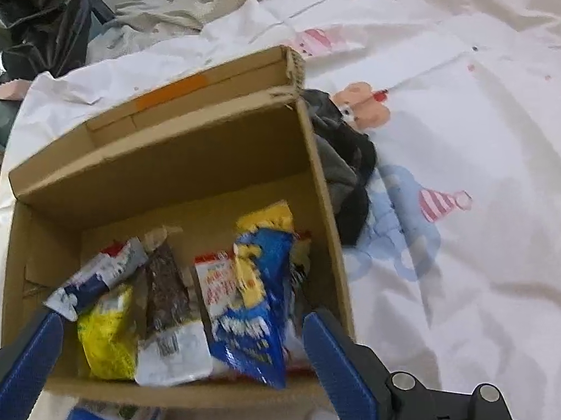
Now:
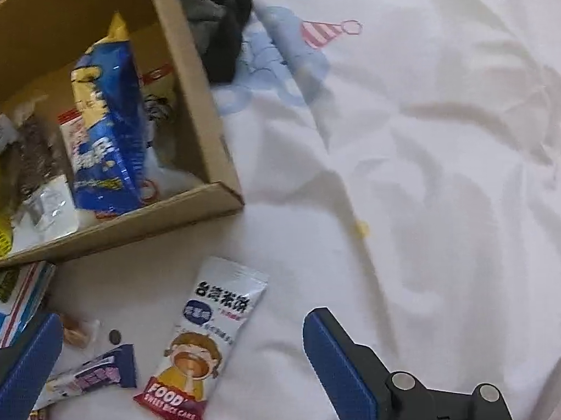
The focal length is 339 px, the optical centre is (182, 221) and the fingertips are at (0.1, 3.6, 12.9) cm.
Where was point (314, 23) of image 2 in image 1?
[430, 191]
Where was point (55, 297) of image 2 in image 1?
out of view
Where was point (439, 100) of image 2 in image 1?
[524, 279]
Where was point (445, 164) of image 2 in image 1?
[518, 342]
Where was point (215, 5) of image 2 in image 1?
[350, 169]
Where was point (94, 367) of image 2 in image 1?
out of view
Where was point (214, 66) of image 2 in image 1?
[343, 231]
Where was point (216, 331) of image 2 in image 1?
out of view
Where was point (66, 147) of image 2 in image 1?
[202, 291]
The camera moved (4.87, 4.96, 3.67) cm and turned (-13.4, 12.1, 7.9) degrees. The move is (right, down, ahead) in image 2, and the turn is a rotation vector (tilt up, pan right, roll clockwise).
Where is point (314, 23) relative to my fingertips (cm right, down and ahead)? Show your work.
In image 1: (430, 191)
Lens distortion: too large to triangulate
Depth ≈ 22.7 cm
Right of the camera ≈ 10.8 cm
Down from the camera ≈ -16.2 cm
From the fingertips = (right, down, depth) - fingertips = (10.8, -16.2, 22.7) - (0.1, 3.6, 12.9) = (10.7, -19.8, 9.8) cm
If I closed now, would that point be between the fingertips? no
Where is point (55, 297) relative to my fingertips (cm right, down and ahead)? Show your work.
In image 1: out of view, so can't triangulate
Depth ≈ 23.9 cm
Right of the camera ≈ -9.6 cm
Down from the camera ≈ 5.7 cm
From the fingertips = (right, down, depth) - fingertips = (-9.6, 5.7, 23.9) - (0.1, 3.6, 12.9) = (-9.7, 2.1, 11.0) cm
If I closed now, would that point be between the fingertips? no
